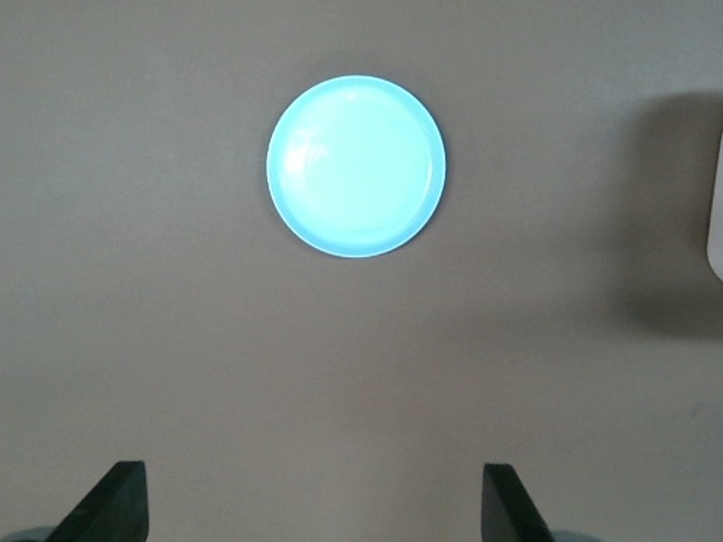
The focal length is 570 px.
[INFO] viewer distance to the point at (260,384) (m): 0.65
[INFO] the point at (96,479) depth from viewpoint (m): 0.67
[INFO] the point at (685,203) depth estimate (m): 0.60
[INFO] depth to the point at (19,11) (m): 0.60
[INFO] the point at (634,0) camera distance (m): 0.57
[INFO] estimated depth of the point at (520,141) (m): 0.60
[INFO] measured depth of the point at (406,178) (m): 0.60
